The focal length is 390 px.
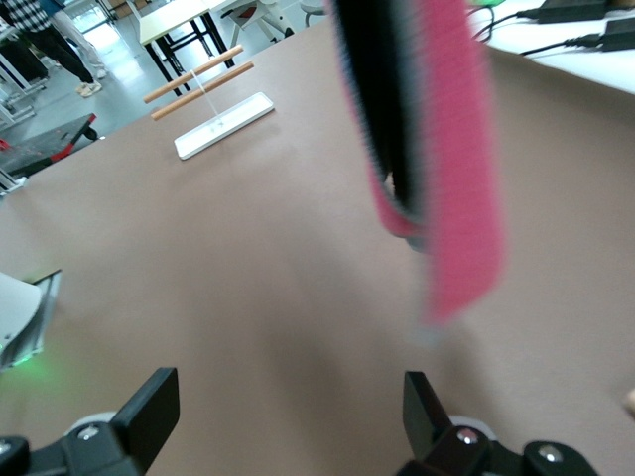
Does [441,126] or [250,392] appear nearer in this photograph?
[441,126]

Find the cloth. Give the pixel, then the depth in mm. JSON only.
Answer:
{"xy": [456, 179], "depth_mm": 160}

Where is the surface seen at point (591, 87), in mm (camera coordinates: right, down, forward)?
(395, -221, 552)

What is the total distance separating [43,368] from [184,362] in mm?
249

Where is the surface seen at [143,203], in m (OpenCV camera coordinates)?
(-0.358, -0.073, 0.775)

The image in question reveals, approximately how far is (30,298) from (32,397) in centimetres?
19.6

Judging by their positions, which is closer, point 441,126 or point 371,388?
point 441,126

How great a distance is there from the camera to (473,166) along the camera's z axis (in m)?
0.158

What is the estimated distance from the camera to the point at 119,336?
54.0 cm

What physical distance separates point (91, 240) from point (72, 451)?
29.84 inches

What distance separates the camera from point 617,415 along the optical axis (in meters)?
0.293

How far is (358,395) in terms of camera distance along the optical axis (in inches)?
14.61

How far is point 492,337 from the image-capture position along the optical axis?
0.364m

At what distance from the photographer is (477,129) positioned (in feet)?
0.500

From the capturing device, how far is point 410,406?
13.8 centimetres

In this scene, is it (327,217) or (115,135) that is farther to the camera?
(115,135)

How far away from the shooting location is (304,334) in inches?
17.26

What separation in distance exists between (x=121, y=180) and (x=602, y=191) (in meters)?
0.908
